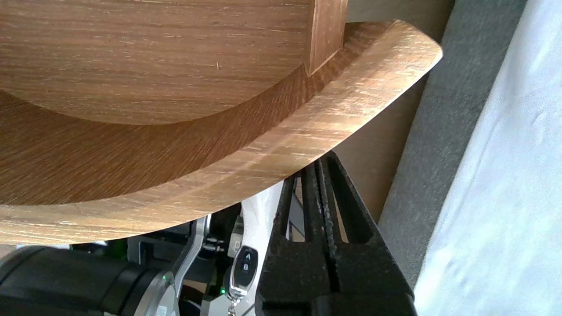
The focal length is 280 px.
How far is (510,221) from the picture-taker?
12.10 inches

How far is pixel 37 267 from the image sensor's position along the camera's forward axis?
0.951 ft

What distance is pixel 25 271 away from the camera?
28.7 cm

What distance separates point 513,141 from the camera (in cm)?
31.4

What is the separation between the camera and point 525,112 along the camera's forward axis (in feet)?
0.99

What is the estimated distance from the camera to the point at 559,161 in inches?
10.02

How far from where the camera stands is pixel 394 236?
60.4 cm

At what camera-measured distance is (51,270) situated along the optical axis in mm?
291

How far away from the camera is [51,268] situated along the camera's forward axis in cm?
29.2
